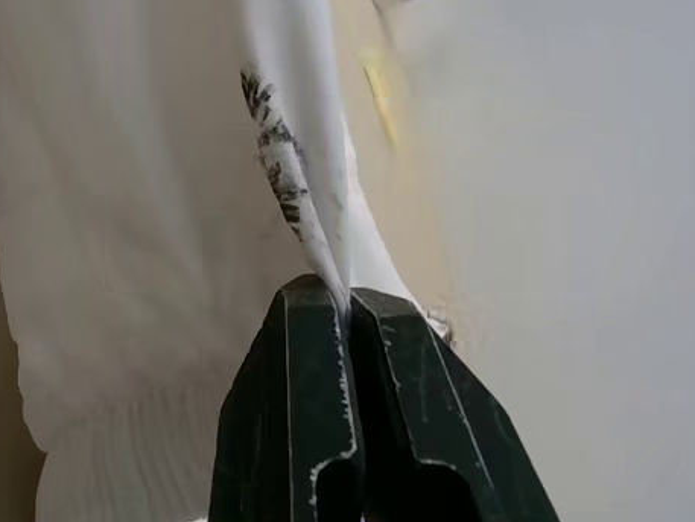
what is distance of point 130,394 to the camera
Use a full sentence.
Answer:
The camera is separated from point 130,394 by 0.107m.
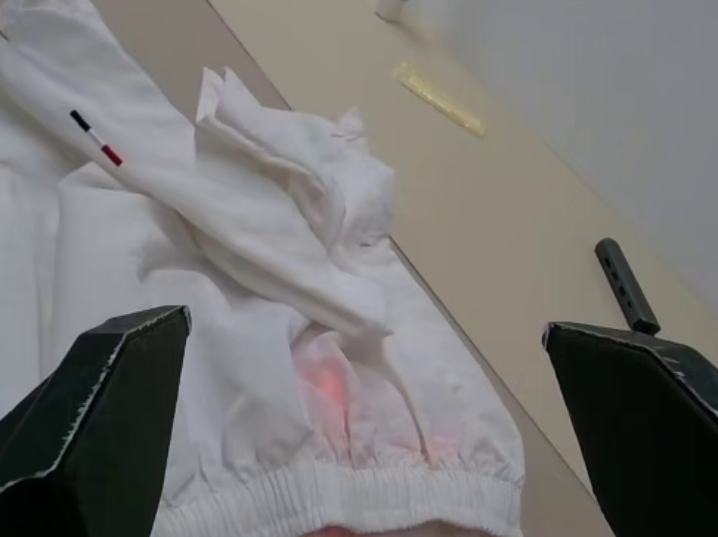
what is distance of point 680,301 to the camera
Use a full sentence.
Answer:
The camera is separated from point 680,301 by 0.573m.
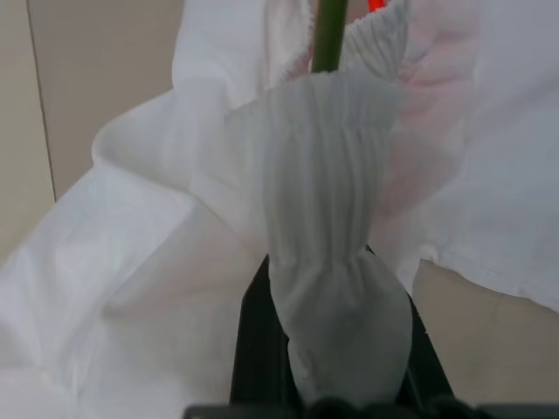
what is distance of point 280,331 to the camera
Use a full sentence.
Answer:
The camera is separated from point 280,331 by 0.060m.
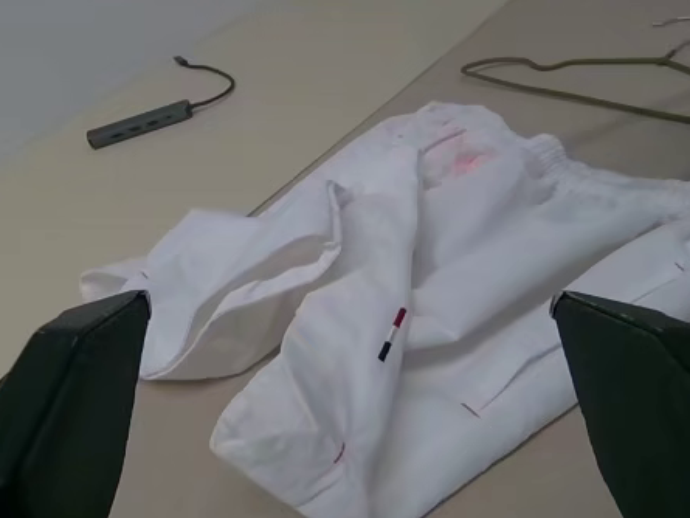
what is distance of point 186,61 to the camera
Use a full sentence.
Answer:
The camera is separated from point 186,61 by 0.839m.
